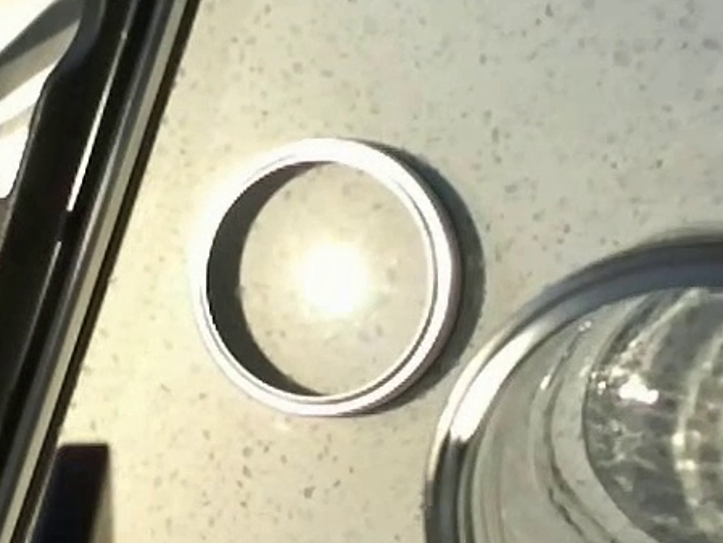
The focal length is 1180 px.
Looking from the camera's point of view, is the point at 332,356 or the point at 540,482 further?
the point at 332,356

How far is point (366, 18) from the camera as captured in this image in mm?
382

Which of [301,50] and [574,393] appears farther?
[301,50]

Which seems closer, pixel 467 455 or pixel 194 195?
pixel 467 455

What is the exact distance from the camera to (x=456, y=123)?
373mm

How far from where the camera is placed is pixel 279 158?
374mm

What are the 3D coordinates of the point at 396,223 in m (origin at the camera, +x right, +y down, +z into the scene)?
(0.010, -0.015, 0.377)

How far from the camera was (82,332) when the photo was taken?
41.0cm

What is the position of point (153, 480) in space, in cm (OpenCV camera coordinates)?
(-7.2, 7.3, 40.3)

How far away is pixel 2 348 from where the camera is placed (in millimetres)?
388

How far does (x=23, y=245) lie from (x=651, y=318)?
0.197m

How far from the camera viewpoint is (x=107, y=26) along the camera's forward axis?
0.376 m

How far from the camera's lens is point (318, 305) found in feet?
1.263

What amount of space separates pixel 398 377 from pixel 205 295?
0.228 ft

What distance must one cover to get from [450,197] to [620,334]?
0.066 metres

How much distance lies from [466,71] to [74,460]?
0.251 m

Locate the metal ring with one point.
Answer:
(446,276)

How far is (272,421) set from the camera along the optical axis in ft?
1.279
